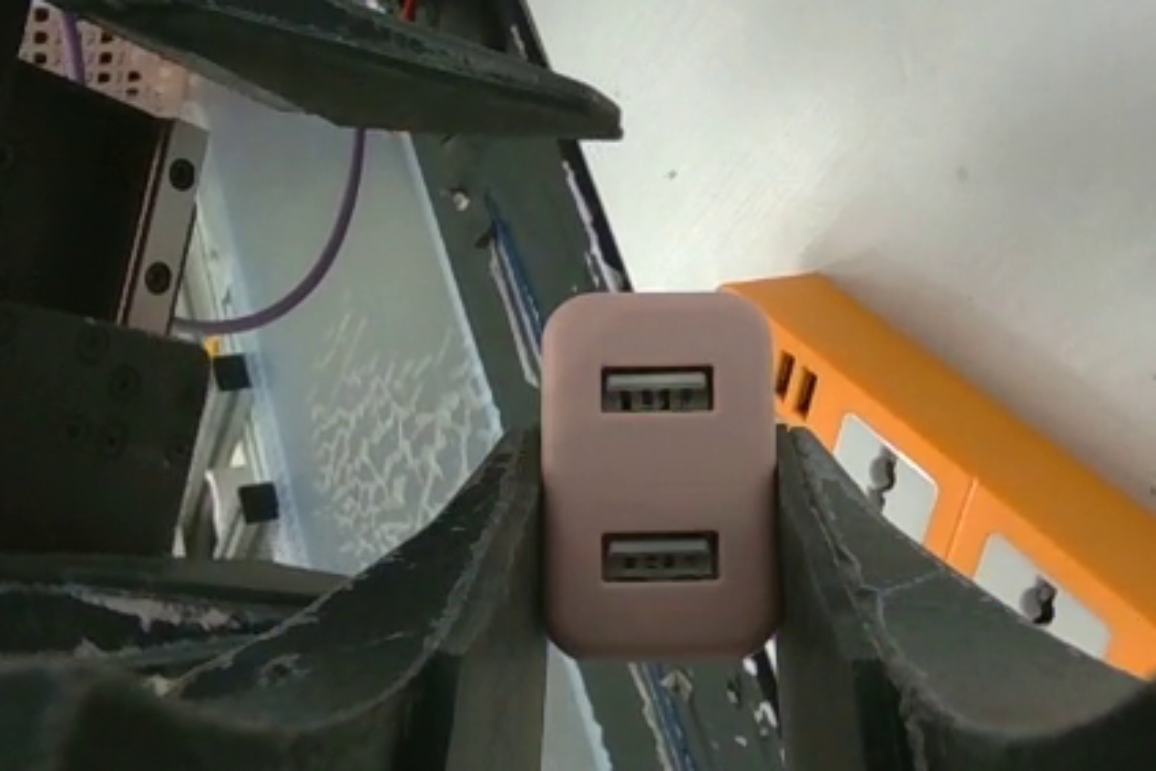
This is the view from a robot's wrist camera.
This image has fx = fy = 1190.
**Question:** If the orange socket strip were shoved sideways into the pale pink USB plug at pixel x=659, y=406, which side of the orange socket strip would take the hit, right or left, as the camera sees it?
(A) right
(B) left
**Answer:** B

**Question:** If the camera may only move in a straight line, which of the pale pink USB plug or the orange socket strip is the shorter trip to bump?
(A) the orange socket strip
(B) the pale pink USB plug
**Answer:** B

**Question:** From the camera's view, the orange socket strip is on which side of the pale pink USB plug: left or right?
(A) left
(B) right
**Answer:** B

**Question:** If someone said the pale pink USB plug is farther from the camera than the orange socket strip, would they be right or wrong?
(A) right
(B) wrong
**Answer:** B

